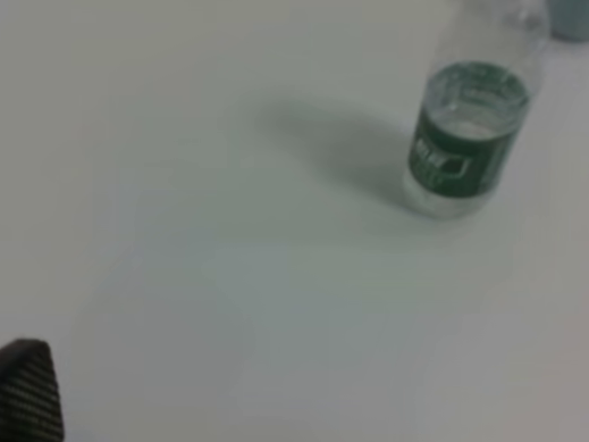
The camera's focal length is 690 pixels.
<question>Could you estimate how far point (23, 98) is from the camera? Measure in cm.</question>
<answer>46.6 centimeters.</answer>
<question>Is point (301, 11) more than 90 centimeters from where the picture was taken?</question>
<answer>No.</answer>
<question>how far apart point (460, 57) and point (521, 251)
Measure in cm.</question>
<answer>12.5 centimeters.</answer>
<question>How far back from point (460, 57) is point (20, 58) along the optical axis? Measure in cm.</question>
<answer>14.5 centimeters.</answer>
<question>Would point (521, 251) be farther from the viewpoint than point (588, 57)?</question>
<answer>No.</answer>
